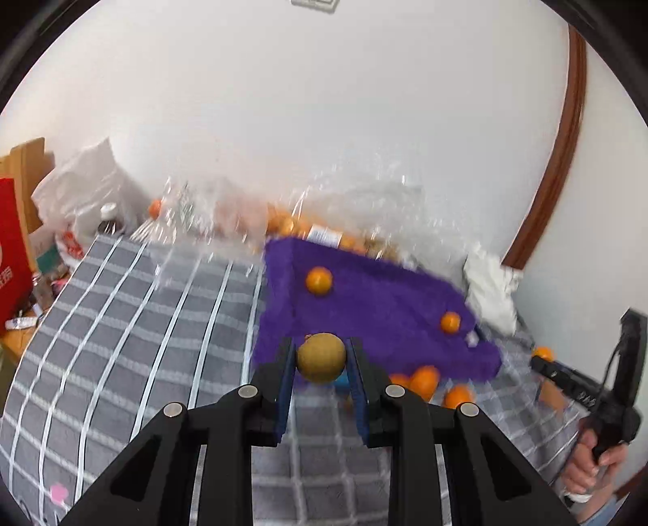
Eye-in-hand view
Operator: Which lies at the greater depth: the spot at pixel (318,90) or the brownish-yellow fruit @ (321,357)?
Robot: The spot at pixel (318,90).
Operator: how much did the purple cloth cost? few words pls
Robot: Can't tell from the photo.
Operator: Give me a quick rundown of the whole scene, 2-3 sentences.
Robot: A black two-finger gripper holds a brownish-yellow round item over a table with a grey and white checked cloth. A purple cloth lies on the table with several orange fruits on and around it, and clear plastic bags sit along the back by a white wall. On the right, a person's hand holds another black gripper-like device, and a red bag and other items are at the left edge.
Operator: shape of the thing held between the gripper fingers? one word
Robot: Round
